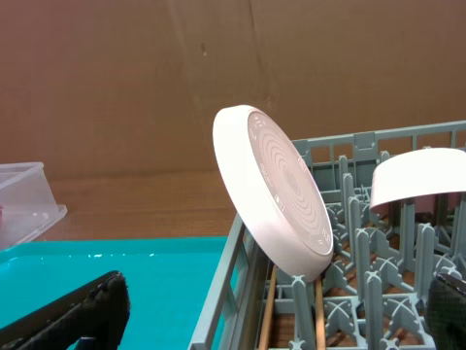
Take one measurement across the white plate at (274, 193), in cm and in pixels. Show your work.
Real size ≈ 16.2 cm
Edge pixels: (232, 108), (316, 277)
Size in the image = sqrt((316 - 232)^2 + (277 - 108)^2) = 189 px
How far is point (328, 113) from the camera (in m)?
0.590
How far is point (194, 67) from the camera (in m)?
0.598
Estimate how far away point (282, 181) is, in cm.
28.2
